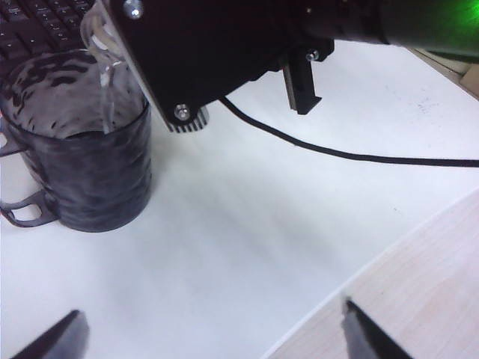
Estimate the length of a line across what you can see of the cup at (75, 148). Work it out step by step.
Real size ≈ 11.7 cm
Opposite edges: (75, 50), (75, 229)
Apparent size = 229 − 50 = 179 px
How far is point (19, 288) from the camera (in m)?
0.210
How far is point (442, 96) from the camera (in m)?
0.439
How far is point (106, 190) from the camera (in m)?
0.207
